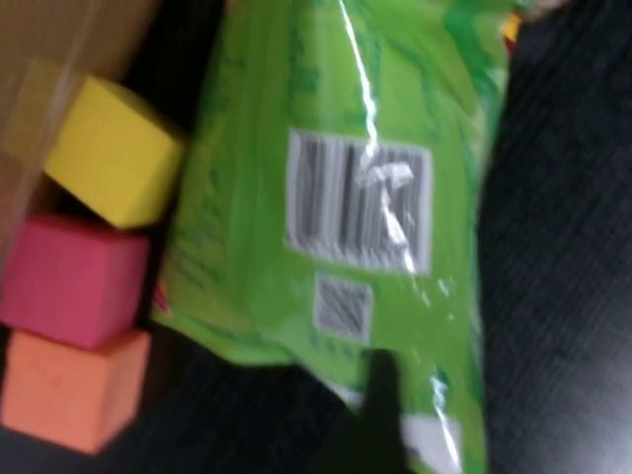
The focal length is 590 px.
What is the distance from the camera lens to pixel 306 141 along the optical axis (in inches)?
5.77

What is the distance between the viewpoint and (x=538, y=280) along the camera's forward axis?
8.19 inches

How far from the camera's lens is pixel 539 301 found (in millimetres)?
208

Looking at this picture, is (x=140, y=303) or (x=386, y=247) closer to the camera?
(x=386, y=247)

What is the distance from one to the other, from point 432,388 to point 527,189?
0.10m

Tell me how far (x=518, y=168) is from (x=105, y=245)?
0.14 metres

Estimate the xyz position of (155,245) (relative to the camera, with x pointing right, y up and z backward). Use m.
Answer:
(-0.059, 0.000, -0.225)

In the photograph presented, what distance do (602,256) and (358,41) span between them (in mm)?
119

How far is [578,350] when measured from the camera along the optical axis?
0.686 feet

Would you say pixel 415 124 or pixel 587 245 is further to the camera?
pixel 587 245

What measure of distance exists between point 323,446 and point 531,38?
16.5cm

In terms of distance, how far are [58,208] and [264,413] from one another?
0.11m

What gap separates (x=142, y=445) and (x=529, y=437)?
0.486 feet

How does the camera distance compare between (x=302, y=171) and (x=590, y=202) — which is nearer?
(x=302, y=171)

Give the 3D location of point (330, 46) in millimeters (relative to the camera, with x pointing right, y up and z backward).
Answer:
(4, 47, -142)

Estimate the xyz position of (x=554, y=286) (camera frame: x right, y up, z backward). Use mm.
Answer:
(84, -14, -207)

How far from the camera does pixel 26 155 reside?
0.17 metres

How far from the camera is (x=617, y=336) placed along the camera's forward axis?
0.678 ft

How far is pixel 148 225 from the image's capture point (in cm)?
22.0

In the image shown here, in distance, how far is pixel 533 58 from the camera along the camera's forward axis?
204 millimetres

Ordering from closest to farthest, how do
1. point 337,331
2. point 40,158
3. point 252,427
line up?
point 337,331, point 40,158, point 252,427

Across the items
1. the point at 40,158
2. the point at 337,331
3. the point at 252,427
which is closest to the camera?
the point at 337,331

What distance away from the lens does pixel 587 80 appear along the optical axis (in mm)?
203
